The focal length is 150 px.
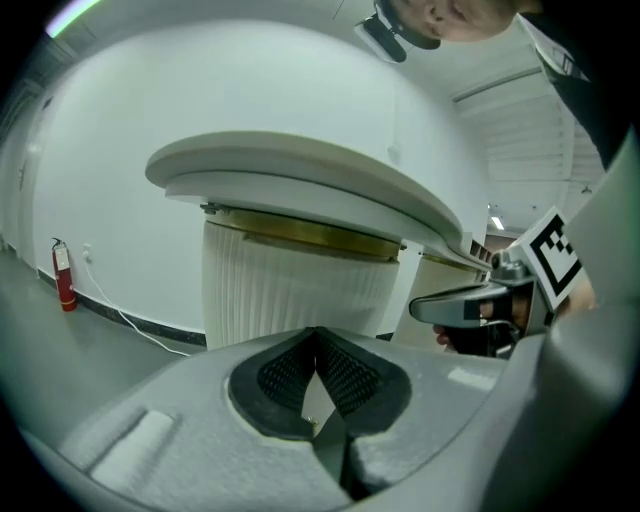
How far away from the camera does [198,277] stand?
0.564 metres

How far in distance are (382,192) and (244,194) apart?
73mm

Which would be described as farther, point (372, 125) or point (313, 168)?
point (372, 125)

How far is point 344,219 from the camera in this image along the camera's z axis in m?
0.083

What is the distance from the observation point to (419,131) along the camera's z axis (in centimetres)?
77.6

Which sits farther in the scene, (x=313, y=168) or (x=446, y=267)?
(x=446, y=267)

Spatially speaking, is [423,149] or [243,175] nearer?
[243,175]

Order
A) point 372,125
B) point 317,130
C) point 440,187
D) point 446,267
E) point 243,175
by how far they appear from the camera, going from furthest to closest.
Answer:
point 440,187, point 372,125, point 317,130, point 446,267, point 243,175

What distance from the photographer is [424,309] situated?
123 millimetres

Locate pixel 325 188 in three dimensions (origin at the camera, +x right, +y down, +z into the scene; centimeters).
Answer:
(0.3, -3.5, 7.5)

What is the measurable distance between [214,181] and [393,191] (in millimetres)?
98

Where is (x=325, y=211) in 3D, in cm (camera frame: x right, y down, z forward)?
(0.3, -2.3, 7.9)

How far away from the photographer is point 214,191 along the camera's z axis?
0.242 feet

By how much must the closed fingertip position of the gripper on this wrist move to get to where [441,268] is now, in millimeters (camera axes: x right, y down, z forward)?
(516, 7, 436)

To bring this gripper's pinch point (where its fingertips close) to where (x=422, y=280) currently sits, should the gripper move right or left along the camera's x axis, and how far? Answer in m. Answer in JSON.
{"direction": "right", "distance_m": 0.462}

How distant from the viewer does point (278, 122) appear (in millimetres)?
542

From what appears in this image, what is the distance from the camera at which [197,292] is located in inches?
22.51

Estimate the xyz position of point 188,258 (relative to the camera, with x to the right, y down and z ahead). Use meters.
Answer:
(-0.575, 0.017, 0.537)

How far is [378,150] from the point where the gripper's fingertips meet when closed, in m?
0.932

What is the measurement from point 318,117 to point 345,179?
32.51 inches

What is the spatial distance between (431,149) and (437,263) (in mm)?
926

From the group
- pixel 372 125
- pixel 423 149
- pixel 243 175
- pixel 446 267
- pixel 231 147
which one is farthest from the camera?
pixel 423 149

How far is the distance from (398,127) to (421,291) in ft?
3.233

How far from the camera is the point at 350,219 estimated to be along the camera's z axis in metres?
0.083

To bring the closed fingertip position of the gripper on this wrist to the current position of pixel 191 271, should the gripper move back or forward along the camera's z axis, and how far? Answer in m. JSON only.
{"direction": "forward", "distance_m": 0.439}

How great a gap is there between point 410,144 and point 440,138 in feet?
1.532

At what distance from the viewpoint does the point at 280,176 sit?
0.072m
